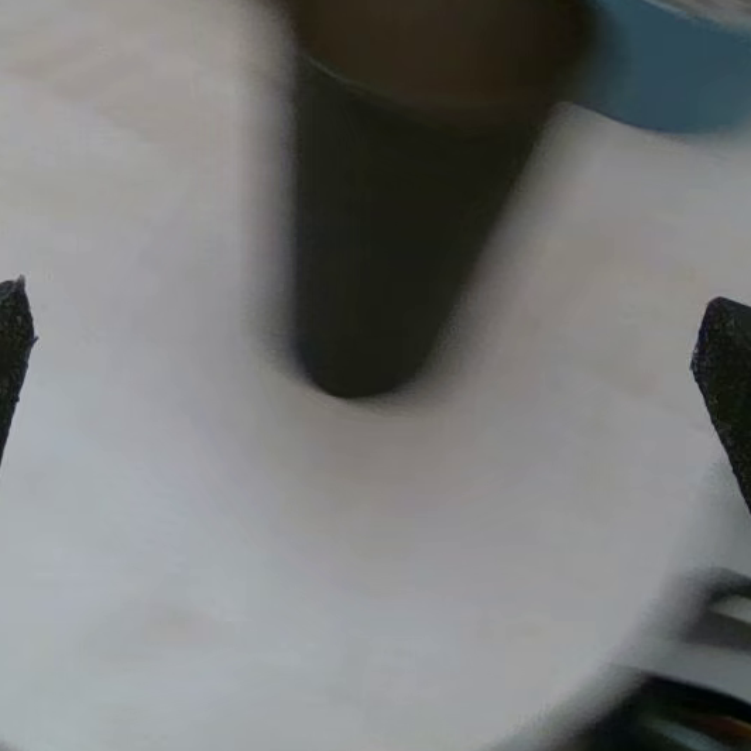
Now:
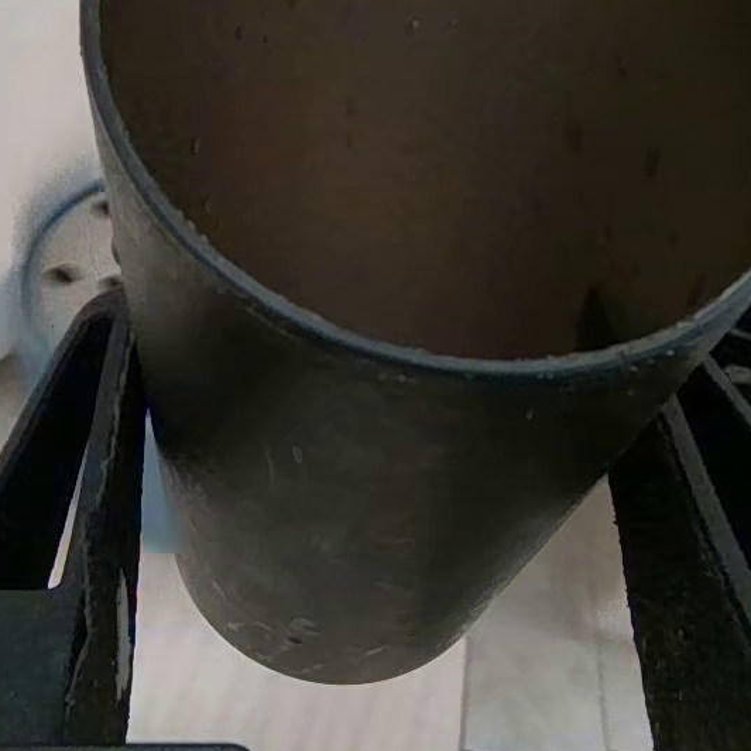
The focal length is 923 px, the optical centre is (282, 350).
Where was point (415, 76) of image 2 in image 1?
out of view
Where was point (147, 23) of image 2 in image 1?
out of view
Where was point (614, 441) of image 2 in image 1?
on the gripper
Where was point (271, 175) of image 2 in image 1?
out of view
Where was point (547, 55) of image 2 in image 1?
out of view
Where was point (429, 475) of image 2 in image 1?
on the gripper
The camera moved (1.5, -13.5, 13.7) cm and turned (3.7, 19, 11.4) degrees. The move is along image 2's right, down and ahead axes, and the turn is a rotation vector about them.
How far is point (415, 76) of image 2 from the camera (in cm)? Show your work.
Same point in image 1: out of view, so can't triangulate
Depth ~ 16.1 cm
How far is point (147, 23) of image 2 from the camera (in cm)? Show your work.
Same point in image 1: out of view, so can't triangulate
Depth ~ 12.7 cm
